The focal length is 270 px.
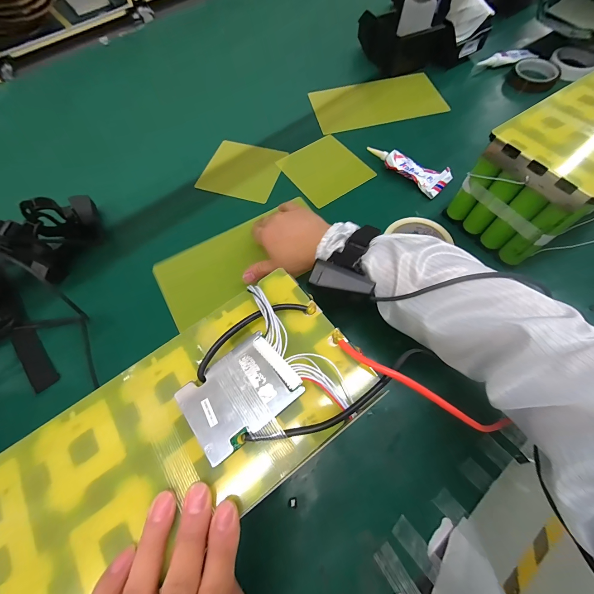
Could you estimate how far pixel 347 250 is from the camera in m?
0.312

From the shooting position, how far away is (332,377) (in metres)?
0.214

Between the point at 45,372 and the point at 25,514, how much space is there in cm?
25.3

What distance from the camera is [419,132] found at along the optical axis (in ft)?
2.082

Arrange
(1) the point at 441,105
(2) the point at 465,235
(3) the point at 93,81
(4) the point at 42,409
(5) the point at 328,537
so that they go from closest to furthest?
(5) the point at 328,537, (4) the point at 42,409, (2) the point at 465,235, (1) the point at 441,105, (3) the point at 93,81

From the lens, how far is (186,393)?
20.6 centimetres

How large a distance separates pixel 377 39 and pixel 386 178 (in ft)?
1.165

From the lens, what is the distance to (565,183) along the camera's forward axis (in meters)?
0.296

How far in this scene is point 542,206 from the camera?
1.088 ft

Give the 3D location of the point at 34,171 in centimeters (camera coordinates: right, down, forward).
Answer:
(-53.7, -25.7, 55.7)

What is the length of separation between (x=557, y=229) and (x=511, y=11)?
716mm

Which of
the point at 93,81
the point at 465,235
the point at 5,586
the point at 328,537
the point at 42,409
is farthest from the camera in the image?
the point at 93,81

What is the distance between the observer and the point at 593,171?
0.300 m

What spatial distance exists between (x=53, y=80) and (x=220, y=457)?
1001 millimetres

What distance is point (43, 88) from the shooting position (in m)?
0.673

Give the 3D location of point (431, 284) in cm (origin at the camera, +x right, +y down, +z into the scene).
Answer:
(13.6, -1.3, 27.5)

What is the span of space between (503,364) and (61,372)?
527 mm

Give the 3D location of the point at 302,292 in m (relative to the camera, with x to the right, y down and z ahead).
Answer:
(0.005, -0.004, 0.249)

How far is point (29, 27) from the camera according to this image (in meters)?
1.748

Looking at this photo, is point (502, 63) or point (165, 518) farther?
point (502, 63)

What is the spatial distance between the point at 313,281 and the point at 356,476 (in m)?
0.227

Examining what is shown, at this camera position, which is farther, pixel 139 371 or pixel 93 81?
pixel 93 81

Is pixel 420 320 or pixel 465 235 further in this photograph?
pixel 465 235
